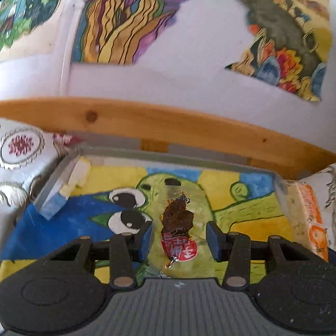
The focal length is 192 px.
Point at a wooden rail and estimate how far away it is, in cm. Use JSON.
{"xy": [153, 121], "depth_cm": 27.6}
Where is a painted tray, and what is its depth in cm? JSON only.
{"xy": [256, 207], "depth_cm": 27.7}
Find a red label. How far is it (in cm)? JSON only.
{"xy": [180, 249], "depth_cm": 13.7}
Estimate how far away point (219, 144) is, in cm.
29.8
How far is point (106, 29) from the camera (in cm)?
24.6
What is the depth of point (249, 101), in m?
0.33
